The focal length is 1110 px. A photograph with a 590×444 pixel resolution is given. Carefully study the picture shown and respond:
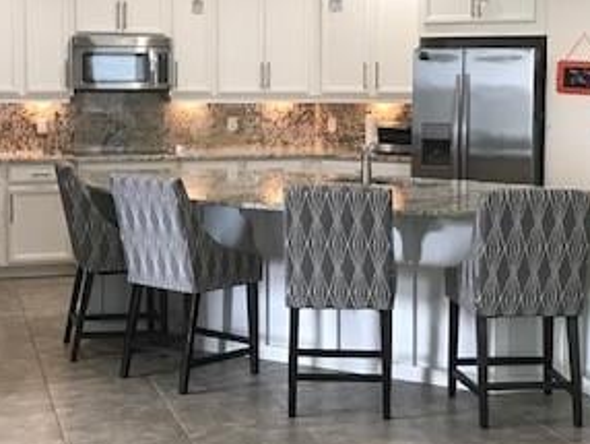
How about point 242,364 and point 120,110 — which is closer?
point 242,364

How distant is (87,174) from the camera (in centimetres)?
641

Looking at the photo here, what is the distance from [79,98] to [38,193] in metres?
0.93

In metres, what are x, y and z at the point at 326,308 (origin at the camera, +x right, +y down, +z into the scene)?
(0.13, 0.35, 4.61)

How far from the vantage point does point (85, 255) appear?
5634 millimetres

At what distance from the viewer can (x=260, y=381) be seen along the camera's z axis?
524cm

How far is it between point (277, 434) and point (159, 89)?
4244mm

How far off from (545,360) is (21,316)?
3.30 metres

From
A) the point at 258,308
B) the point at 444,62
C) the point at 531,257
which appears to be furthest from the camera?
the point at 444,62

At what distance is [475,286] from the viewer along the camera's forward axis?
450 centimetres

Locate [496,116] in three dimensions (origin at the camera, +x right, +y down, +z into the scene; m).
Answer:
(1.38, -0.72, 7.58)

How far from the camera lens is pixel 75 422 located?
4644 mm

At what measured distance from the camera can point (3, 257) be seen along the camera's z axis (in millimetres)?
7787

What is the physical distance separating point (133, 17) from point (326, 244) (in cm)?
410

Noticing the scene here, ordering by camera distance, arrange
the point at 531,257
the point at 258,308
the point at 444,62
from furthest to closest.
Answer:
the point at 444,62, the point at 258,308, the point at 531,257

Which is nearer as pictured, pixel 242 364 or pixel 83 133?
pixel 242 364

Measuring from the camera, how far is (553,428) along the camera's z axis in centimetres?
458

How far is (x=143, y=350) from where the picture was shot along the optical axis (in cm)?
572

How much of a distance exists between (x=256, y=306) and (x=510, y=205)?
4.86 ft

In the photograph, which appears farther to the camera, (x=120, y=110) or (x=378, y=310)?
(x=120, y=110)

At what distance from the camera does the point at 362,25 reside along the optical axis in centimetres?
842

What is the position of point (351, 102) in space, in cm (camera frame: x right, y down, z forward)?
(44, -93, 860)

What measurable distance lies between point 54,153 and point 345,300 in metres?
4.24
